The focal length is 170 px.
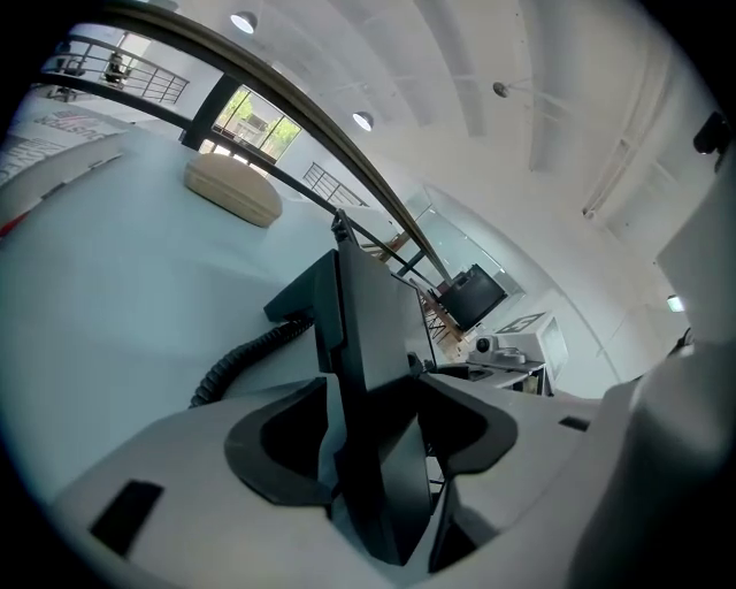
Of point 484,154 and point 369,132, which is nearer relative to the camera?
point 484,154

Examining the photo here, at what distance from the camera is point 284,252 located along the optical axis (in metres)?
0.246

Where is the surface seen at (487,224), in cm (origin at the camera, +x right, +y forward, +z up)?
(209.4, 265.2, 123.6)

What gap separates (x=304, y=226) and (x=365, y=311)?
1.230 ft

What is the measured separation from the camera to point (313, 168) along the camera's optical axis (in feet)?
17.202

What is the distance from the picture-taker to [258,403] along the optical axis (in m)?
0.063

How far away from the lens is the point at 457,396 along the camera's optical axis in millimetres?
73

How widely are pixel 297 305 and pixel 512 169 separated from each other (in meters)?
4.147

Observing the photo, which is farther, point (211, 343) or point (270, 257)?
point (270, 257)

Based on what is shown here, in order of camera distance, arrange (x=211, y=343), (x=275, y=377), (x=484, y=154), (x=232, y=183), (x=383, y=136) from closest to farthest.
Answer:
(x=211, y=343) → (x=275, y=377) → (x=232, y=183) → (x=484, y=154) → (x=383, y=136)

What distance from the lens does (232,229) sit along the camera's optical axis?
0.186 m

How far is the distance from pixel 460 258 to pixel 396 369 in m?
5.174

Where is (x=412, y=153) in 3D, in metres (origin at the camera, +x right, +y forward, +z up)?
(1.007, 3.412, 3.332)

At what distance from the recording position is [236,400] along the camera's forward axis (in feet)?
0.203

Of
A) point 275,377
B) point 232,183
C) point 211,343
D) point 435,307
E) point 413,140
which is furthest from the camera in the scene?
point 413,140

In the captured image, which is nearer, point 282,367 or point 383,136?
point 282,367

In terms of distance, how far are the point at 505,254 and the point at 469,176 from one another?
6.465ft

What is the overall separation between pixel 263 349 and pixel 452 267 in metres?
5.147

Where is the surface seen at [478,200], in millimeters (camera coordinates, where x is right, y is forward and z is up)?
(1977, 2634, 1691)

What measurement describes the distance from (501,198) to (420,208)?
2.737m

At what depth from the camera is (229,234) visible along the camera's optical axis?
0.582ft

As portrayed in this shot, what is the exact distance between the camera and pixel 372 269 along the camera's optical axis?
0.370ft

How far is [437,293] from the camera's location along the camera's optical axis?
1644 millimetres
